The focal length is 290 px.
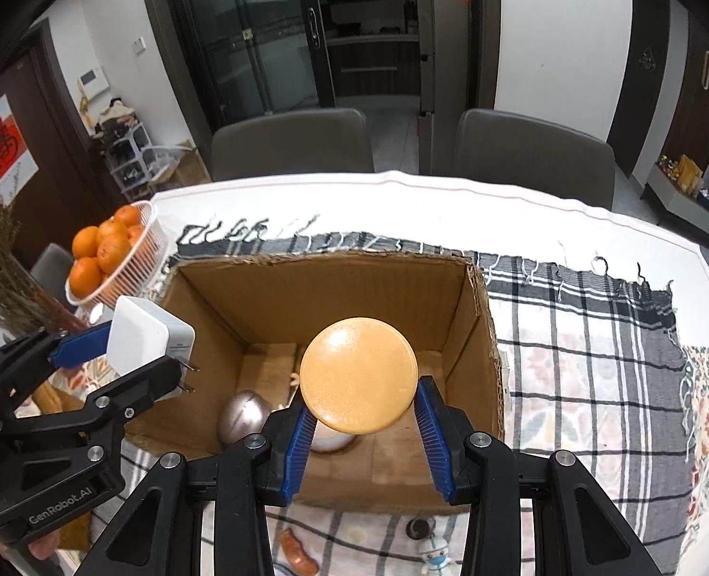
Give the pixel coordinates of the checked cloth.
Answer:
[576,363]

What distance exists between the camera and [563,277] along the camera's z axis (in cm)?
33.2

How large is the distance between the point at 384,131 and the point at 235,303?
2324mm

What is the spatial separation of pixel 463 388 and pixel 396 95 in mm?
3301

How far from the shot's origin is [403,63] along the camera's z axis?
2305 millimetres

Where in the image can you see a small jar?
(359,383)

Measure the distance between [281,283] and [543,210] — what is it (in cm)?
44.5

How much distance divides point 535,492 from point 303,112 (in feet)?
2.037

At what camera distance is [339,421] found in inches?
3.35

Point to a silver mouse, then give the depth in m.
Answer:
(243, 416), 0.242 m

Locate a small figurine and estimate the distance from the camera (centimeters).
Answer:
[435, 555], 16.0 centimeters

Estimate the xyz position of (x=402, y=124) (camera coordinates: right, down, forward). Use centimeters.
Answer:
(39.6, -140.2, 220.9)

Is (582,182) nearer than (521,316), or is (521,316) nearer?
(521,316)

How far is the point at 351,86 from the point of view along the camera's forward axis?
8.650 feet

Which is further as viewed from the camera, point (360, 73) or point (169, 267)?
point (360, 73)

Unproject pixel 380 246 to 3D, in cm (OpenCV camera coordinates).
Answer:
(3.6, -5.7, 39.8)

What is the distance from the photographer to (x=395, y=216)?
1.431 ft

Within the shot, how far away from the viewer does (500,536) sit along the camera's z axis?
0.123 feet

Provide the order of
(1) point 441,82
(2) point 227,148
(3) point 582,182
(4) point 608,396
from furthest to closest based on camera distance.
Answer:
1. (1) point 441,82
2. (2) point 227,148
3. (3) point 582,182
4. (4) point 608,396

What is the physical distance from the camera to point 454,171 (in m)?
0.517

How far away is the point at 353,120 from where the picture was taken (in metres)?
0.475
